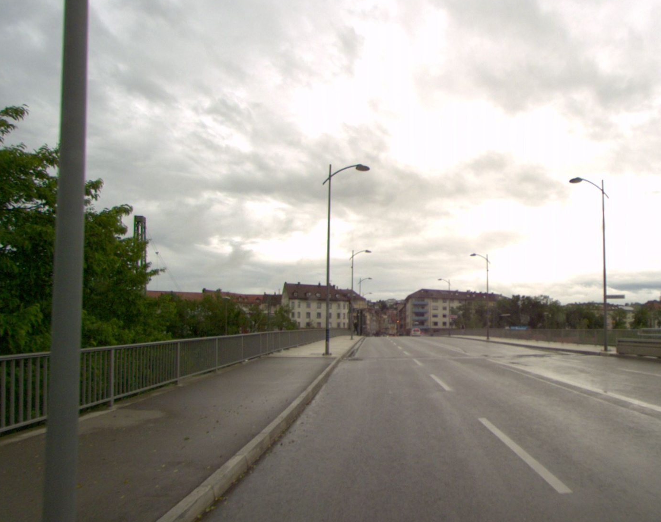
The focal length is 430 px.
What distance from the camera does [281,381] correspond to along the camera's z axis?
11821 millimetres

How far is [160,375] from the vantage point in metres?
9.96

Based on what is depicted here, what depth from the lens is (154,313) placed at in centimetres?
1794

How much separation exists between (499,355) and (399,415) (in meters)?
14.3

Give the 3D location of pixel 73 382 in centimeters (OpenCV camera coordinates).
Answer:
(-365, 186, 747)

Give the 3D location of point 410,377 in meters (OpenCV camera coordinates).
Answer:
(2.41, 3.47, 12.64)

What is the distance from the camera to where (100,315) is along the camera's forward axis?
17196 mm

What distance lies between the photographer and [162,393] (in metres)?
10.3

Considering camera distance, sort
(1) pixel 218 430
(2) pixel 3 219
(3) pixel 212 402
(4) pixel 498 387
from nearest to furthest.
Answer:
(1) pixel 218 430 < (2) pixel 3 219 < (3) pixel 212 402 < (4) pixel 498 387

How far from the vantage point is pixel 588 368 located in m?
12.6

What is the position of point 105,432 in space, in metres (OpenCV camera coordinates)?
(-3.04, 2.46, 6.87)

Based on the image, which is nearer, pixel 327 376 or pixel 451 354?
pixel 327 376

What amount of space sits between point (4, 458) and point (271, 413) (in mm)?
3235

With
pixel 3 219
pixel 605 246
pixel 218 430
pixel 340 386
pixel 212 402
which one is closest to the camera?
pixel 218 430

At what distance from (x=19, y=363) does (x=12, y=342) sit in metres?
0.65

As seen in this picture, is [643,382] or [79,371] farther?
[643,382]

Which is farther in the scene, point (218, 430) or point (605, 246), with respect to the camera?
point (605, 246)

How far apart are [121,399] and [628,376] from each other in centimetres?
1198

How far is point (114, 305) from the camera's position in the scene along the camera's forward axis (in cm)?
1874

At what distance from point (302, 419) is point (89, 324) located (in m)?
4.37

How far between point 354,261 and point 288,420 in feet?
118

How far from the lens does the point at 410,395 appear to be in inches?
374

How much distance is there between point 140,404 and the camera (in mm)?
16500
